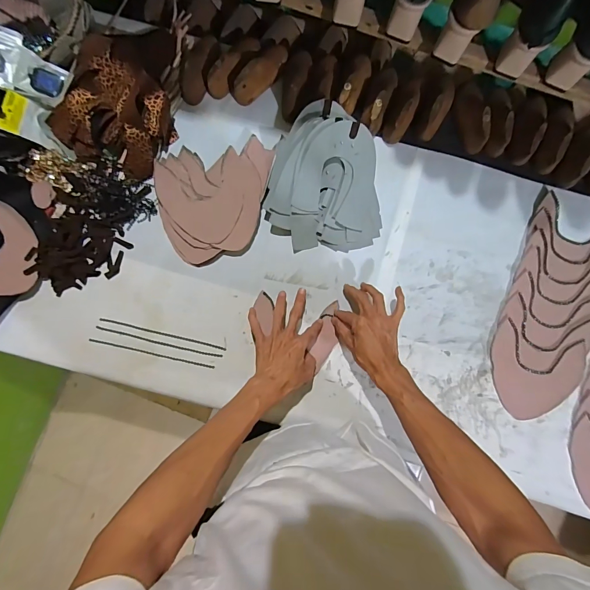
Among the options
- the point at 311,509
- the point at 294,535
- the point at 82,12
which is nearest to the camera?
the point at 294,535

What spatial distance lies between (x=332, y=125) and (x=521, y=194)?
39.3 cm

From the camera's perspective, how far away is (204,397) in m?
0.604

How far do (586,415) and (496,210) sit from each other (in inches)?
15.99

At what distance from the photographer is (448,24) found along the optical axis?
51.4cm

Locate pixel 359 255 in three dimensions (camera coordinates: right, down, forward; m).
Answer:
(0.124, -0.076, 0.650)

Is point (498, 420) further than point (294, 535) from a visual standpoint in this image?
Yes

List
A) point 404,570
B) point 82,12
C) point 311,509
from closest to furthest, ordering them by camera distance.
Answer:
point 404,570, point 311,509, point 82,12

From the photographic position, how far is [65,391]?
1.383 metres

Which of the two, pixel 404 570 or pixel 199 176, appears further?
pixel 199 176

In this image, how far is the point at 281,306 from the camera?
0.587 metres

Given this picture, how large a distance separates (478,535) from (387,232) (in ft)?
1.555

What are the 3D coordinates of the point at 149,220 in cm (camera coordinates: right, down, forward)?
(-28.0, -14.3, 65.2)

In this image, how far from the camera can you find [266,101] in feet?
2.197

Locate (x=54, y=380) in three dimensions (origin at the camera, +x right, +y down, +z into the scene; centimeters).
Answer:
(-95.4, 34.0, 134.6)

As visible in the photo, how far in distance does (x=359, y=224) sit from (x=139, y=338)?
457 mm

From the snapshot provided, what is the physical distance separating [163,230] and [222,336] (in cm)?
23.2

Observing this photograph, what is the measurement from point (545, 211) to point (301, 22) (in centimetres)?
65.4

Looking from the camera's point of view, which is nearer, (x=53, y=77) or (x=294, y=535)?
(x=294, y=535)

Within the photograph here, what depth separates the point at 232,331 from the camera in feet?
2.066

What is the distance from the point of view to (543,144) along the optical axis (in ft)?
2.036

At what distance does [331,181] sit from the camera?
606 mm

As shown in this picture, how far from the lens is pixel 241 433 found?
1.390 ft
